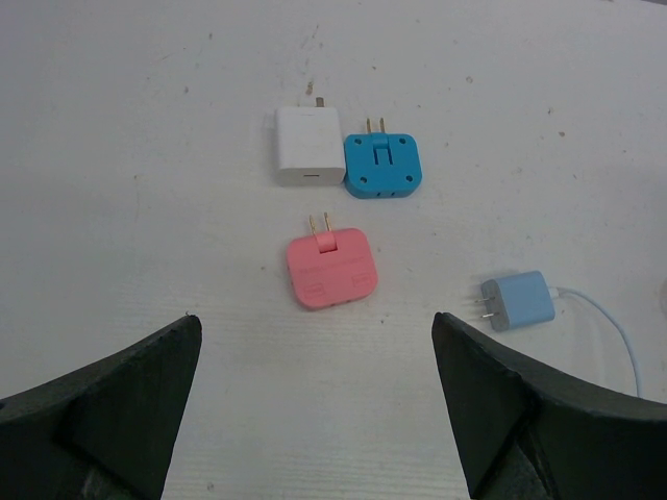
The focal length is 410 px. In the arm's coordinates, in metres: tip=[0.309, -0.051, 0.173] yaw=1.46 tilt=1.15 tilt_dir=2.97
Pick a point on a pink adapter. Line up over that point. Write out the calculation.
Pink adapter: at (329, 263)
Spot straight below the gripper: (293, 351)
Gap right in the image ≈ 0.024 m
Gap up in the image ≈ 0.065 m
Image right, in the arm's axes = (cos(yaw), sin(yaw)) = (cos(1.46), sin(1.46)) = (0.111, 0.994)
Image up, in the arm's axes = (-sin(yaw), cos(yaw)) = (-0.994, 0.111)
Move = gap right · image right + gap up · image up = 0.024 · (0.111, 0.994) + 0.065 · (-0.994, 0.111) = (-0.062, 0.031) m
Goal = tip + move = (0.309, -0.051) + (-0.062, 0.031) = (0.247, -0.020) m
Length of the move = √((-0.062)² + 0.031²) = 0.069 m
Lined up already (within 0.02 m)? 0.069 ≥ 0.02, so no
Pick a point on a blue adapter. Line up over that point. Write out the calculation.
Blue adapter: at (383, 161)
Spot straight below the gripper: (293, 351)
Gap right in the image ≈ 0.068 m
Gap up in the image ≈ 0.155 m
Image right, in the arm's axes = (cos(yaw), sin(yaw)) = (cos(1.46), sin(1.46)) = (0.111, 0.994)
Image up, in the arm's axes = (-sin(yaw), cos(yaw)) = (-0.994, 0.111)
Move = gap right · image right + gap up · image up = 0.068 · (0.111, 0.994) + 0.155 · (-0.994, 0.111) = (-0.147, 0.085) m
Goal = tip + move = (0.309, -0.051) + (-0.147, 0.085) = (0.162, 0.034) m
Length of the move = √((-0.147)² + 0.085²) = 0.170 m
Lined up already (within 0.02 m)? 0.170 ≥ 0.02, so no
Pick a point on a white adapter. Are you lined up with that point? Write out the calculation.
White adapter: at (311, 156)
Spot straight below the gripper: (293, 351)
Gap right in the image ≈ 0.006 m
Gap up in the image ≈ 0.145 m
Image right, in the arm's axes = (cos(yaw), sin(yaw)) = (cos(1.46), sin(1.46)) = (0.111, 0.994)
Image up, in the arm's axes = (-sin(yaw), cos(yaw)) = (-0.994, 0.111)
Move = gap right · image right + gap up · image up = 0.006 · (0.111, 0.994) + 0.145 · (-0.994, 0.111) = (-0.143, 0.022) m
Goal = tip + move = (0.309, -0.051) + (-0.143, 0.022) = (0.166, -0.029) m
Length of the move = √((-0.143)² + 0.022²) = 0.145 m
Lined up (within 0.02 m)? 0.145 ≥ 0.02, so no
